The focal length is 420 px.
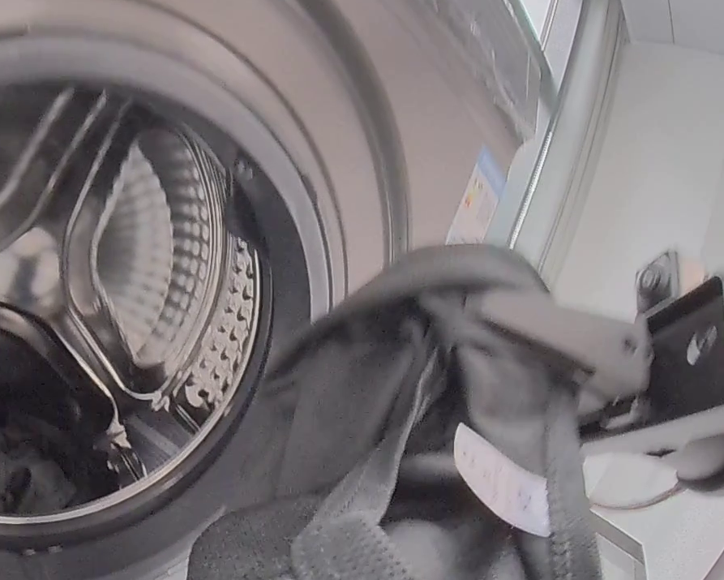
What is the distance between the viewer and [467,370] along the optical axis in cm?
13.7

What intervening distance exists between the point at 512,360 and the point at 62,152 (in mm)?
429

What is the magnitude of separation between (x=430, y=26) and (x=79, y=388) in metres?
0.493

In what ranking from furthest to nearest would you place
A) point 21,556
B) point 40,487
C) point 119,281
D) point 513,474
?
1. point 119,281
2. point 40,487
3. point 21,556
4. point 513,474

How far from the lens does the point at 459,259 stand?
0.536 feet

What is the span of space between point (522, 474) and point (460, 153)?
10.39 inches

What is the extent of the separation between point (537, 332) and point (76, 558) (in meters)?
0.310

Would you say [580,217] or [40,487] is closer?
[40,487]

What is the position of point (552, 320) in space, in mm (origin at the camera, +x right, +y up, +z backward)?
(69, -9, -153)

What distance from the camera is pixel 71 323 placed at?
39.4 centimetres

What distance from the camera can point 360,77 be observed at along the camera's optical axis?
9.44 inches

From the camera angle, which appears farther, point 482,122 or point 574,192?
point 574,192

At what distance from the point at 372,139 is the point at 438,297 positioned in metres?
0.142

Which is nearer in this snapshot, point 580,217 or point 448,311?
point 448,311

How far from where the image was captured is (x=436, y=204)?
32.3 cm

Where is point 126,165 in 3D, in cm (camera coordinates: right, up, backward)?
(-24.7, 14.9, -41.8)

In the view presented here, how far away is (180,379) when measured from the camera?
52.7 cm

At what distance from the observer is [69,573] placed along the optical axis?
7.38 inches

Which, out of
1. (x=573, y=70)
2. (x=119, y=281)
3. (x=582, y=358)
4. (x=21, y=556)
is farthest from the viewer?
(x=573, y=70)

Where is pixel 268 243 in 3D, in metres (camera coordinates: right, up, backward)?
(-0.057, 0.030, -0.264)

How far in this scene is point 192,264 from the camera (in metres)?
0.505

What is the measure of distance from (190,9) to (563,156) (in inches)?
89.66

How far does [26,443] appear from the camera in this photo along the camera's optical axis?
0.297 metres
